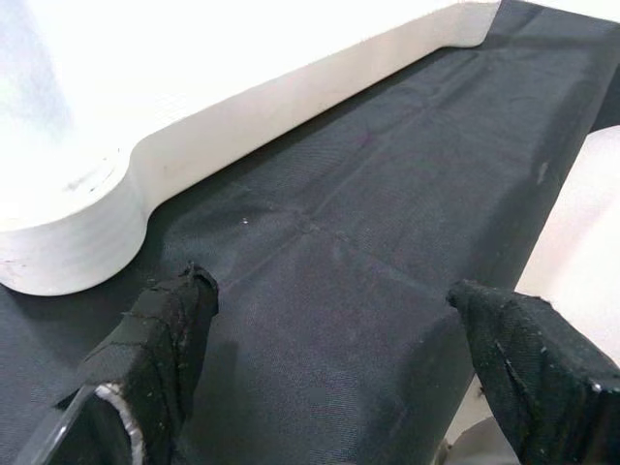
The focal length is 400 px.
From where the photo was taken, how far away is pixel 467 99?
276 millimetres

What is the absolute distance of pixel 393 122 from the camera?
242 millimetres

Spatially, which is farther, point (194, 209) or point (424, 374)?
point (194, 209)

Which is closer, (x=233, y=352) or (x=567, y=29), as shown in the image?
(x=233, y=352)

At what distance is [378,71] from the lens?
0.26 meters

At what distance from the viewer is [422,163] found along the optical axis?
0.22 m

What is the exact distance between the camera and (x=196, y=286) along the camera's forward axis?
0.09 metres

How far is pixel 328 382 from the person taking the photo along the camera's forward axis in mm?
125

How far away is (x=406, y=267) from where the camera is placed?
0.536 feet

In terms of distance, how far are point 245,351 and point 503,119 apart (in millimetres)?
231

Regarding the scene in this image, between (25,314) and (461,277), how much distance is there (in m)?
0.16

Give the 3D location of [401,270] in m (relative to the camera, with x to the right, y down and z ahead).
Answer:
(0.036, 0.016, 0.162)

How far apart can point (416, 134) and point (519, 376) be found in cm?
18.5

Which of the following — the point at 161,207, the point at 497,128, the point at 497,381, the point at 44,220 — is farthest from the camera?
the point at 497,128

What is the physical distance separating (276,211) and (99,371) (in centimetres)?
12.2

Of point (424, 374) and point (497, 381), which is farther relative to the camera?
point (424, 374)

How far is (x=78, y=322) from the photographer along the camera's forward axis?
0.13 m

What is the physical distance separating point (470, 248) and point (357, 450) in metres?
0.10

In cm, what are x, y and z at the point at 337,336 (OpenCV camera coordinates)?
(0.8, 3.6, 13.7)

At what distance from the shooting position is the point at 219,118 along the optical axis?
0.517 feet

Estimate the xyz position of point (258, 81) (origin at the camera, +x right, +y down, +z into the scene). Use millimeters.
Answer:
(-24, -65, 168)

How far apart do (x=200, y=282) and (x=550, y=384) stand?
7.7cm

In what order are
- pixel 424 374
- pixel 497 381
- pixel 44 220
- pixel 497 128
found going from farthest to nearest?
pixel 497 128 > pixel 424 374 > pixel 44 220 > pixel 497 381
